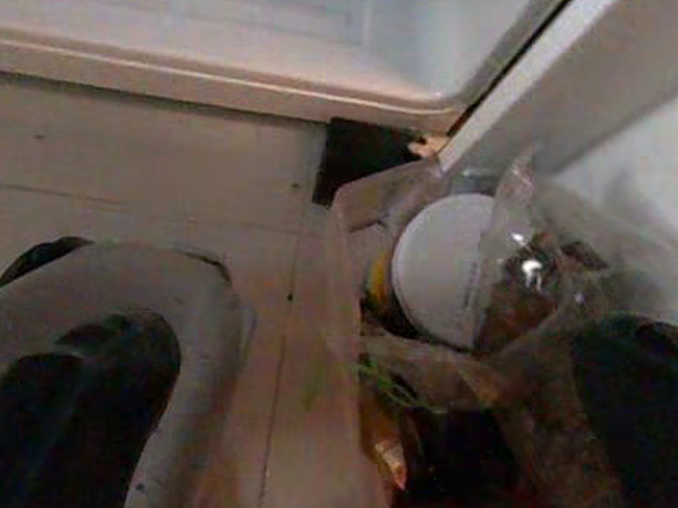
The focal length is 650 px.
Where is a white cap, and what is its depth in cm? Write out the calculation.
Pixel: (434, 267)
Endpoints: (428, 333), (448, 196)
Size in the image = √((448 - 428)² + (333 - 196)²) = 138 px
Physical size ≈ 6.2 cm
Depth = focal length · physical size / size in the image = 650 · 6.2 / 138 = 29.2 cm
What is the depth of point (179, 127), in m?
0.472
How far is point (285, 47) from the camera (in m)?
0.455
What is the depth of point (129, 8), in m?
0.456
